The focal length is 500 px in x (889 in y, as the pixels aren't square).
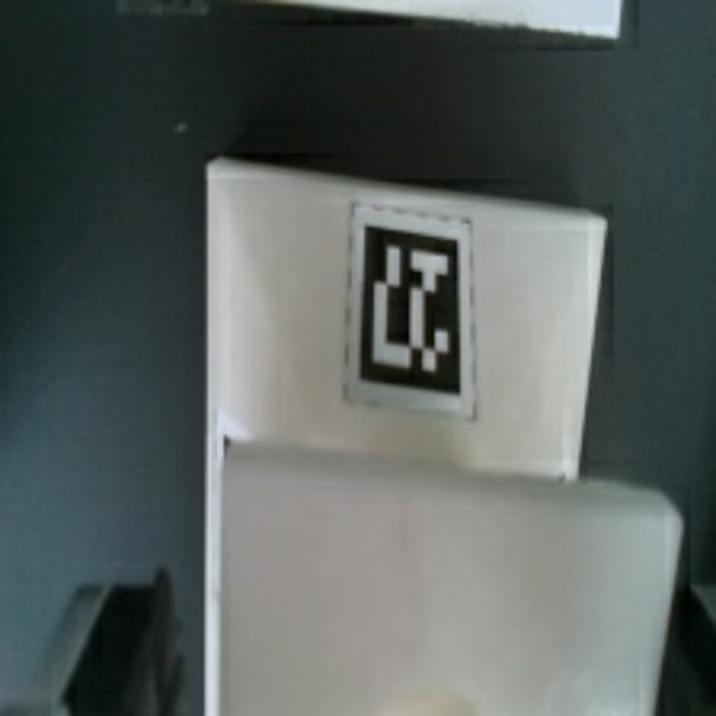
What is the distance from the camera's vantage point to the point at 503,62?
0.115m

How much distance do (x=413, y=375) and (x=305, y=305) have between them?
26mm

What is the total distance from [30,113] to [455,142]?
0.096 metres

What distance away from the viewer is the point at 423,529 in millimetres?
63

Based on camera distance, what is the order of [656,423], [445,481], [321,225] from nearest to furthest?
[445,481] < [321,225] < [656,423]

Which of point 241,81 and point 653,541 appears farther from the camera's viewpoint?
point 241,81

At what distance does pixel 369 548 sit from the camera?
0.063m

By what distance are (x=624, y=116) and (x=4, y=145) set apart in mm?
142

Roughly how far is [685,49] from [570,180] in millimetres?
30

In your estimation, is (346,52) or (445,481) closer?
(445,481)

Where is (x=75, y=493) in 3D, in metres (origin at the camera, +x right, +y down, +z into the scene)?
(-0.072, 0.020, 0.126)

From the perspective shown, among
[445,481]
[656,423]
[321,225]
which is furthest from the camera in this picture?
[656,423]

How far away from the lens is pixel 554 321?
0.376 ft

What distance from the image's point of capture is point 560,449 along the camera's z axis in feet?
0.386

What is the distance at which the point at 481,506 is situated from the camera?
63 mm

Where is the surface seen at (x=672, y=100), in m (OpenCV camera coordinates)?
(0.072, -0.033, 0.118)

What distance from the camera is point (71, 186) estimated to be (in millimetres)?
116

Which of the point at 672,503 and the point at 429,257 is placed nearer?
the point at 429,257

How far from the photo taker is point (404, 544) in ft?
0.208

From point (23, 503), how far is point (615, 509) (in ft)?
0.435

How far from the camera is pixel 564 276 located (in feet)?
0.372

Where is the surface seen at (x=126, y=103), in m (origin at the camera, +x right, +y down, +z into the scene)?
(-0.053, -0.031, 0.114)

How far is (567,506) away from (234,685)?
0.044m
